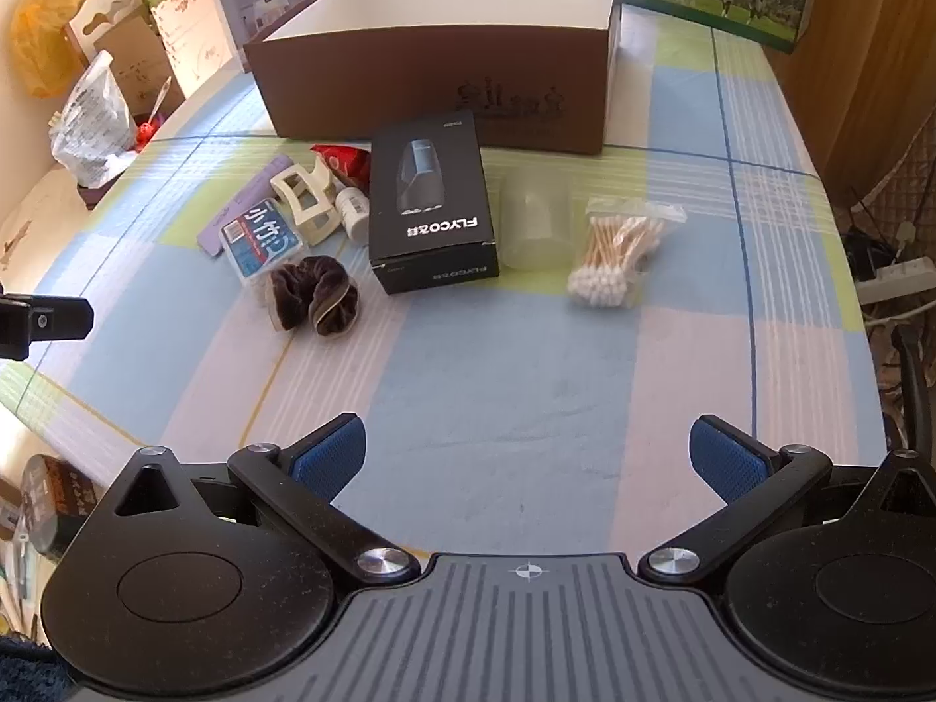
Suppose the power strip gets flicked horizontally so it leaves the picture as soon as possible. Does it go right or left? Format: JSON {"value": "right"}
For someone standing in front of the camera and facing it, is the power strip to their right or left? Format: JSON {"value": "left"}
